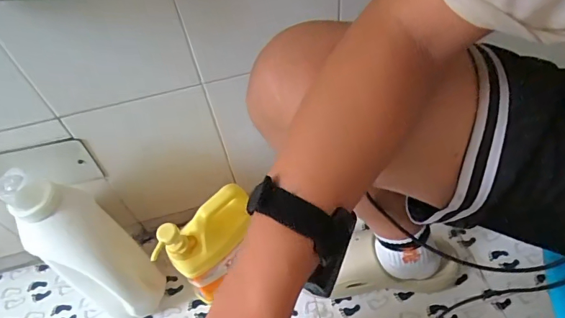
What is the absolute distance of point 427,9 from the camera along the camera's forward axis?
0.275 m

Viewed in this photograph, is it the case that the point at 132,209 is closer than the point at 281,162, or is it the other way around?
the point at 281,162

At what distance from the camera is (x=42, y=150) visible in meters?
0.586

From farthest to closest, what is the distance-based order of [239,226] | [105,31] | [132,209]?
[132,209] > [239,226] > [105,31]

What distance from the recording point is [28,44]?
1.527 ft

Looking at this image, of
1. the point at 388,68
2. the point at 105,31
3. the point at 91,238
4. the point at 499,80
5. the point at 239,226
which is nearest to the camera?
the point at 388,68

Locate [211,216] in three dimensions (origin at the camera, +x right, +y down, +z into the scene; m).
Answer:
(-0.102, 0.083, 0.599)

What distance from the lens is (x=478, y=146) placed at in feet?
1.212

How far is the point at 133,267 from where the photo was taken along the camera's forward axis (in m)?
0.633

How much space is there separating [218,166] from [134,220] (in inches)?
7.22

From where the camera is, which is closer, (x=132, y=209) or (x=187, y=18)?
(x=187, y=18)

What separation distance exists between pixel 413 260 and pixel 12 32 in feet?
1.997

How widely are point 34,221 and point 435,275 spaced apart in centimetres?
61.6

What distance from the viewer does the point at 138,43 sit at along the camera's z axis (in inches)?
19.99

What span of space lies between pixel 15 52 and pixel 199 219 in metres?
0.301

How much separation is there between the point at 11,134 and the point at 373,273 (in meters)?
0.566

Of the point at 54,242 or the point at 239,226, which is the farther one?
the point at 239,226

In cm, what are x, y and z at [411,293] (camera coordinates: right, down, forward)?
(22.7, 23.8, 72.6)

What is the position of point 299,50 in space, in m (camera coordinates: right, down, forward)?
(0.014, -0.094, 0.358)

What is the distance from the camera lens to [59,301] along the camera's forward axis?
765mm

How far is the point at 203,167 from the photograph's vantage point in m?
0.752

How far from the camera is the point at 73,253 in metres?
0.534

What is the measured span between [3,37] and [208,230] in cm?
33.8
